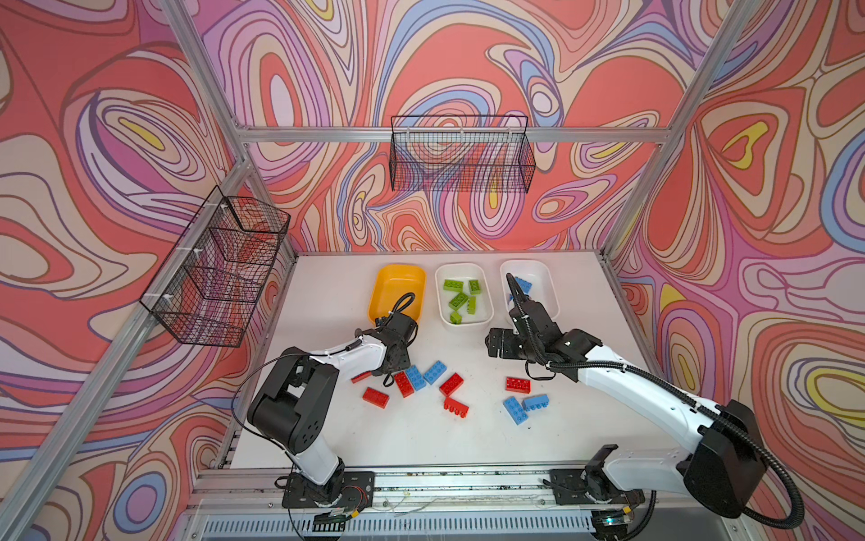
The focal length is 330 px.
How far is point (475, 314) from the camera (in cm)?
106.7
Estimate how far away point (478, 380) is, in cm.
91.9
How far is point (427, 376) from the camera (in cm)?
91.2
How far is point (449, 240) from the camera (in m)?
1.26
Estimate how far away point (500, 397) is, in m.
0.89
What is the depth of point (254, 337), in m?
1.02
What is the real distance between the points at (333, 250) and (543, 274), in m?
0.79
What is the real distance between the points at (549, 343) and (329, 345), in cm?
40.7
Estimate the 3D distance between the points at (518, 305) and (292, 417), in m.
0.42
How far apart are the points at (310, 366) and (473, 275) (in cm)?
70.9
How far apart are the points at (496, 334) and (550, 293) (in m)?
0.39
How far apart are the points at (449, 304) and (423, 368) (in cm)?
23.2
